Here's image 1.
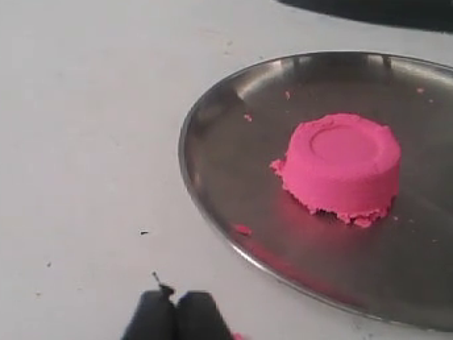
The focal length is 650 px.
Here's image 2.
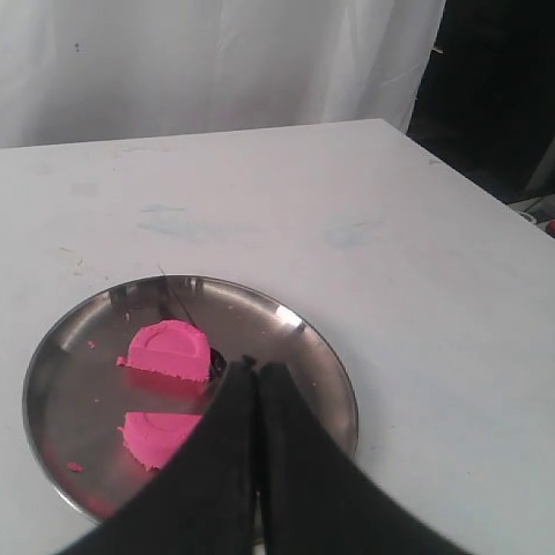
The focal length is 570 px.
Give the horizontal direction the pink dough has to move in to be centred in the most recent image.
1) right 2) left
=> 1) right
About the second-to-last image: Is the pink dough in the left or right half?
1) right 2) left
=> 1) right
